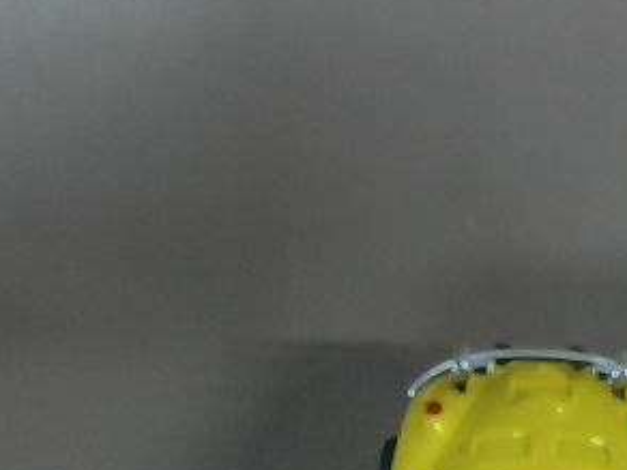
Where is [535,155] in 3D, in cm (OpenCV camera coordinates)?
(4.1, -1.5, 18.1)

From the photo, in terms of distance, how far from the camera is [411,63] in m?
0.182

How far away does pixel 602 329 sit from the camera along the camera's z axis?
0.606ft

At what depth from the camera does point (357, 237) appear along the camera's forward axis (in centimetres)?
18.7

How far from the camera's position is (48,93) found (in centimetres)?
19.0

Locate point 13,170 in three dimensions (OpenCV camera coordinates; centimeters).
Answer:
(-5.4, -1.1, 19.3)

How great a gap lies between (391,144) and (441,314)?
0.033 meters

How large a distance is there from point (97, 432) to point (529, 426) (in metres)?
0.094

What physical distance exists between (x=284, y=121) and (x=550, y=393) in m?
0.072

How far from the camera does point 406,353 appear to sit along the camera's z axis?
19.0 cm

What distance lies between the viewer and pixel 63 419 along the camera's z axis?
0.654ft

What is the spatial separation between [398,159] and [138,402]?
0.226 feet

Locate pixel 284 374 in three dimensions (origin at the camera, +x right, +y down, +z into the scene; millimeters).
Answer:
(-6, 27, 193)

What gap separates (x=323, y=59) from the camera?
0.183 metres

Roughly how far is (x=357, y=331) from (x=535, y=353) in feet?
0.148

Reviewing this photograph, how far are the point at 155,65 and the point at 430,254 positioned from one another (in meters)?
0.060

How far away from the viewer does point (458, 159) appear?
0.183 meters

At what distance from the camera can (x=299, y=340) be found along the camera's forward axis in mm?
192
